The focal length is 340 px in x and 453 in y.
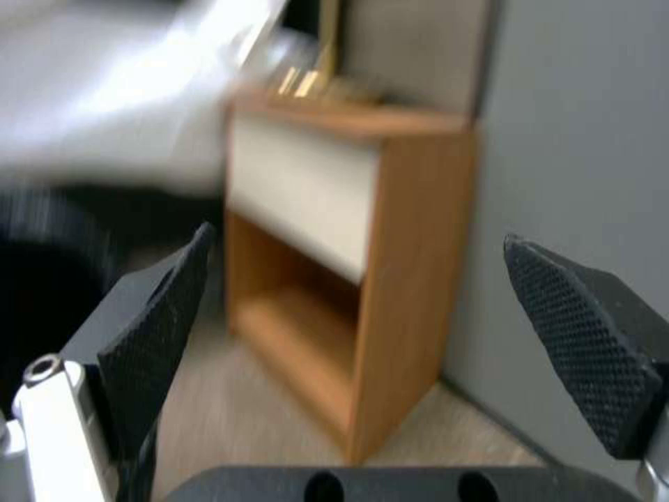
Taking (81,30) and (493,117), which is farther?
(493,117)

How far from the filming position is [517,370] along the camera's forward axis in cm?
68.7

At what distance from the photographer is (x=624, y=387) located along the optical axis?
75 millimetres

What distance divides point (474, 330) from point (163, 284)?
73.5cm

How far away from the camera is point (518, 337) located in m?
0.675

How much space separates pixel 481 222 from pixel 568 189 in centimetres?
15.3

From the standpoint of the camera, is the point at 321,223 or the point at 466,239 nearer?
the point at 321,223

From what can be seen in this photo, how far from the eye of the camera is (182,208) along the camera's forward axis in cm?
71.6

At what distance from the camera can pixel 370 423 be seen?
564mm

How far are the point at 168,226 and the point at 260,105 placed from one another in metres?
0.287

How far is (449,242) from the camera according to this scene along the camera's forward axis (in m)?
0.600

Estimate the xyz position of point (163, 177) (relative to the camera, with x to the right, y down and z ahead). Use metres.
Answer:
(-0.330, -0.103, 0.648)

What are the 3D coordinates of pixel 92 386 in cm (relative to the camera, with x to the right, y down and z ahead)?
(-5.2, 2.2, 7.2)

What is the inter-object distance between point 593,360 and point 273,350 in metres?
0.625

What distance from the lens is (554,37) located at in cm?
55.9

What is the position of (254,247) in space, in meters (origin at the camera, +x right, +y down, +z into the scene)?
(-0.183, -0.004, 0.761)

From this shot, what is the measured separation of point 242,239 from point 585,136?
2.133 ft

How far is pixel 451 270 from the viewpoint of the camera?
0.643 metres

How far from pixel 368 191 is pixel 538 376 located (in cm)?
46.7

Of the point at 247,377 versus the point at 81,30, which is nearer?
the point at 81,30

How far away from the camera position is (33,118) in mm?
483
